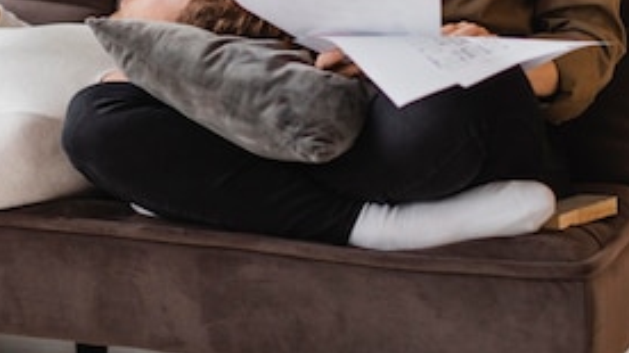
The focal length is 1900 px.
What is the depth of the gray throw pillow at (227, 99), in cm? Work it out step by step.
Edges: (86, 25), (370, 95)
True span ≈ 31.8 cm
Span in pixels = √((370 - 86)² + (95 - 25)²) = 292 px
Distance = focal length × true span / span in pixels = 1900 × 31.8 / 292 = 206.9 cm
